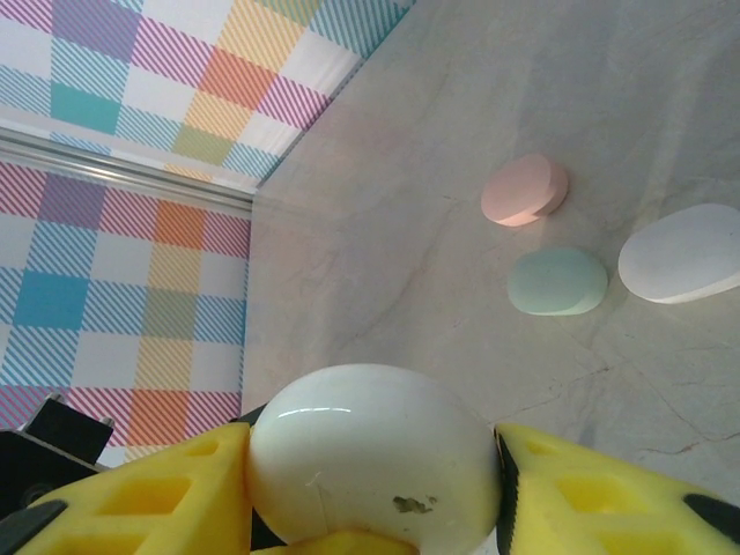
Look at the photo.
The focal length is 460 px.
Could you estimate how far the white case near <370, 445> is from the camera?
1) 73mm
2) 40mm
1
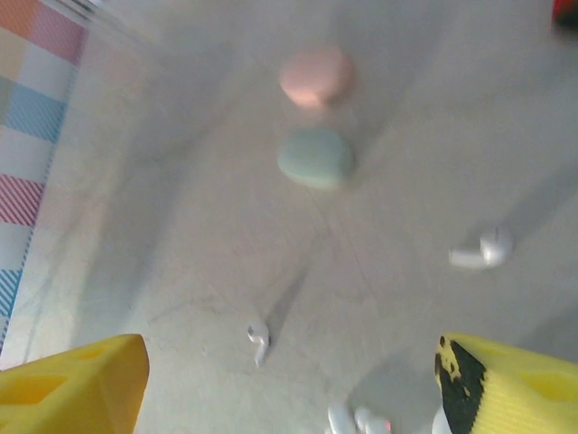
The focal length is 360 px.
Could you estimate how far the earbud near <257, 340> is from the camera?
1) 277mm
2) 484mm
1
